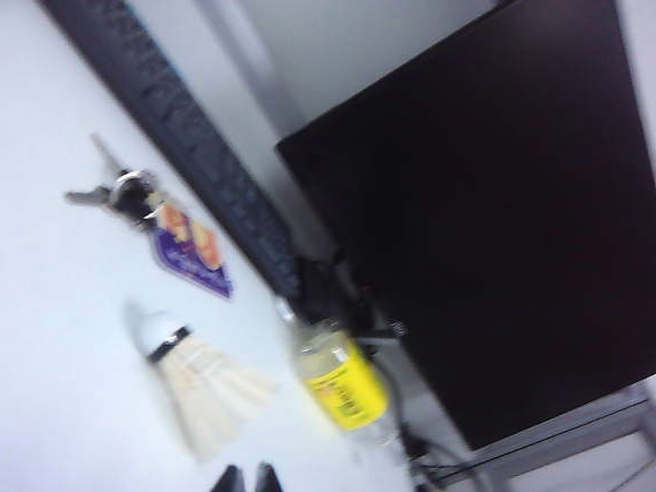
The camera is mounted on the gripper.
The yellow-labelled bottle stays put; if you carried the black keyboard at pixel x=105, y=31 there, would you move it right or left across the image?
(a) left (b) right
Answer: b
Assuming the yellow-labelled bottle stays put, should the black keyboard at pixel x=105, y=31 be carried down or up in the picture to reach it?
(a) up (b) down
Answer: b
